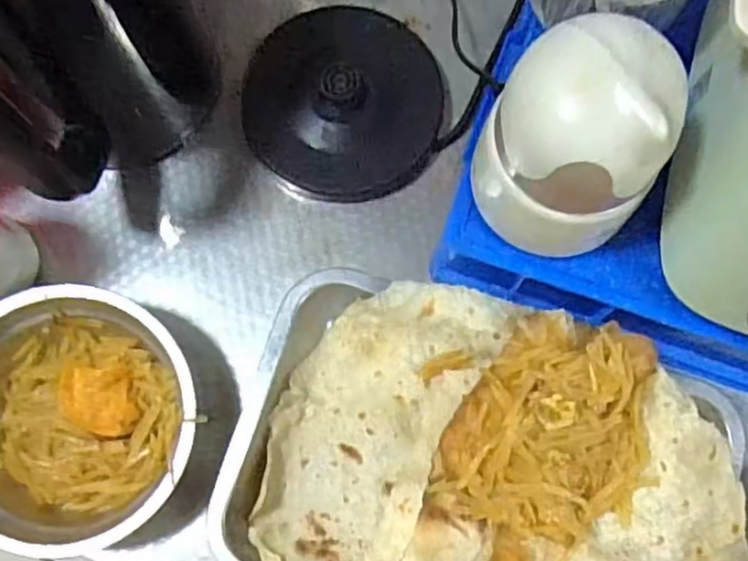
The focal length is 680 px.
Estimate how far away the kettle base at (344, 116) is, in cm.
49.1
